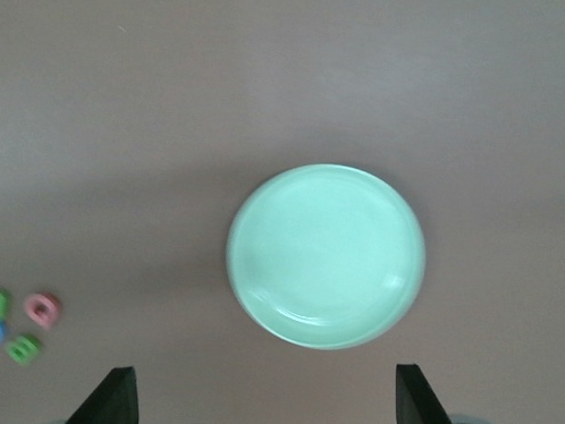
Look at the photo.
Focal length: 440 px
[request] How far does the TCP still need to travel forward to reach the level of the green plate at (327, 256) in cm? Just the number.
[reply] 31.1
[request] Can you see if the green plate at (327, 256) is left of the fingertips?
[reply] no
